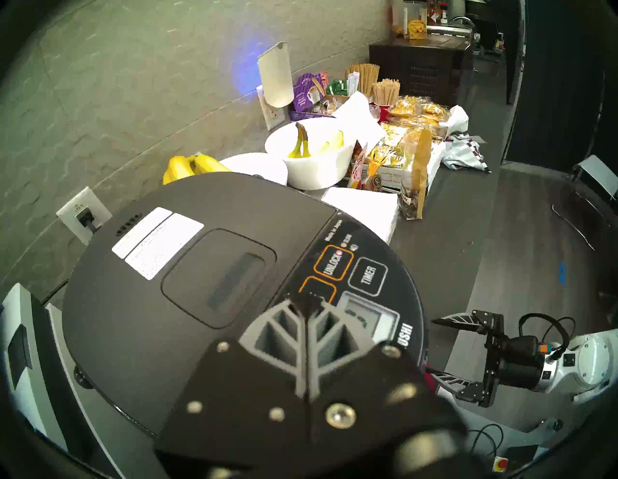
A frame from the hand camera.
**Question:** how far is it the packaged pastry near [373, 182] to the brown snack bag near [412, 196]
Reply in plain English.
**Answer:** approx 11.3 cm

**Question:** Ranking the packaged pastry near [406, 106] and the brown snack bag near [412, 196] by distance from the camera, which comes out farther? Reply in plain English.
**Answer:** The packaged pastry is farther.

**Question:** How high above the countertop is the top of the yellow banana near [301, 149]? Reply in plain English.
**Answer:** Its top is 26.2 cm up.

